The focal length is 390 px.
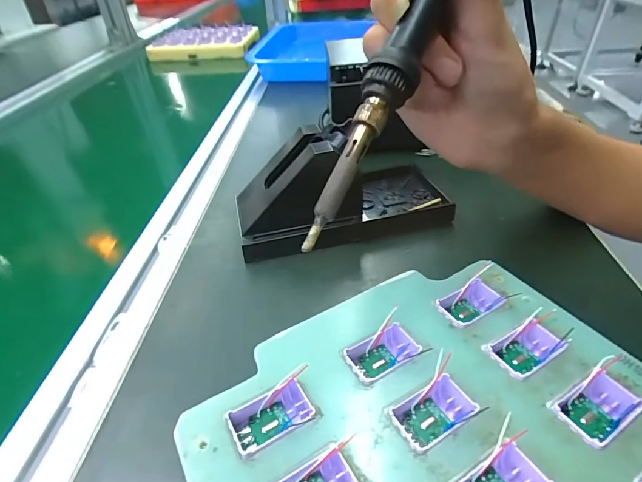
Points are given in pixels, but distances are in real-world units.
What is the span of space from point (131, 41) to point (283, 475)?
0.961m

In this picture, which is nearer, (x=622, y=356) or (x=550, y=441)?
(x=550, y=441)

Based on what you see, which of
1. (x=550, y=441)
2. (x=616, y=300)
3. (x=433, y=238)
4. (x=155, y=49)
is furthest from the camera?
(x=155, y=49)

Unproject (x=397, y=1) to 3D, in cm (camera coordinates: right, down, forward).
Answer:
(3.2, -9.9, 16.0)

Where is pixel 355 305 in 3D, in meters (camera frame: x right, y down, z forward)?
(0.017, 0.033, 0.196)

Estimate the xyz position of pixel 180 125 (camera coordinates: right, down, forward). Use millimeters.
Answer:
(-378, -310, 1040)

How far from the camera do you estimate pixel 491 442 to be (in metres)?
0.142

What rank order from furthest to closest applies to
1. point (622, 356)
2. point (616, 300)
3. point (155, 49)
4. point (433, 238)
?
point (155, 49) → point (433, 238) → point (616, 300) → point (622, 356)

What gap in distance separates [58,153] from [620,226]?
1.235 m

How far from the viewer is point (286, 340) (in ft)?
0.591

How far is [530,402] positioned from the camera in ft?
0.504

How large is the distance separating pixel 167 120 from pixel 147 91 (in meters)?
0.095

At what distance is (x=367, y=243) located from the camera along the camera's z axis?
0.281 meters

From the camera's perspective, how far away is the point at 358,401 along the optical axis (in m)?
0.156

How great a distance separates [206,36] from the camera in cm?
78.2

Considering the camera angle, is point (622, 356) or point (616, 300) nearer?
point (622, 356)

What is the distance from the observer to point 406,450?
0.141 metres

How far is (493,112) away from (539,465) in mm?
155

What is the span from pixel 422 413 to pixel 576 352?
7.5 centimetres

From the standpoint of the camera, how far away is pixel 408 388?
0.523ft

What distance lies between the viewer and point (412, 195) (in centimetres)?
31.5

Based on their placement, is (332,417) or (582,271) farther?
(582,271)

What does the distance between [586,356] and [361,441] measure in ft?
0.348
